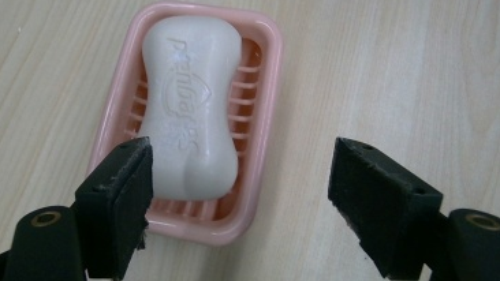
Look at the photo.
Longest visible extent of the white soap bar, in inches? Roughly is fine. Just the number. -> 3
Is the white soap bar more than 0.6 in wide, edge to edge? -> Yes
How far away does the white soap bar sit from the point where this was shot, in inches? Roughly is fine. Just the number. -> 5
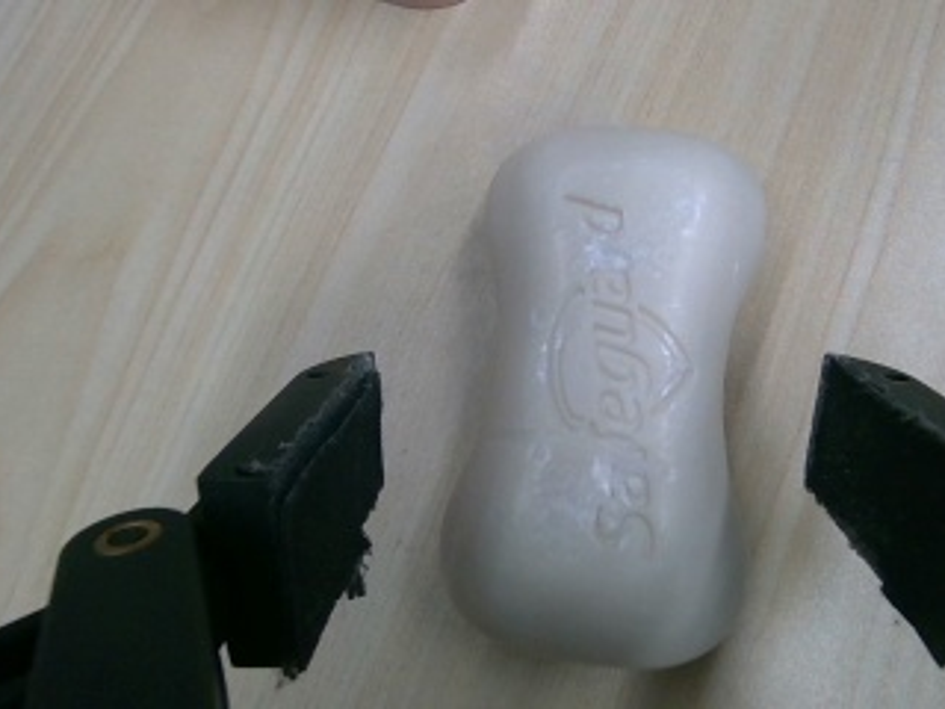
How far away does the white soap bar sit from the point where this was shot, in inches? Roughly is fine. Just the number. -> 4
